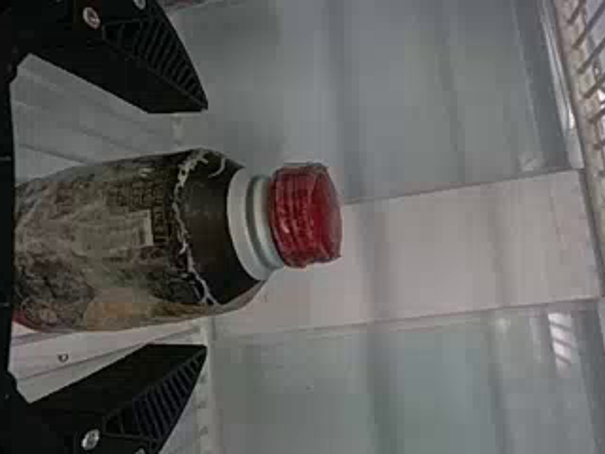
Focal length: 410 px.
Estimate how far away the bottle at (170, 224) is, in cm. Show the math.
True span ~ 6.1 cm
Endpoints: (161, 153), (184, 318)
Apparent span = sqrt((184 - 161)**2 + (318 - 153)**2) = 167 px
Depth = focal length * true span / apparent span = 410 * 6.1 / 167 = 15.0 cm
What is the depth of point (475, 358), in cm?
28.3
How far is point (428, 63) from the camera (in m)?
0.303
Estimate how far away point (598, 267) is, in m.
0.254
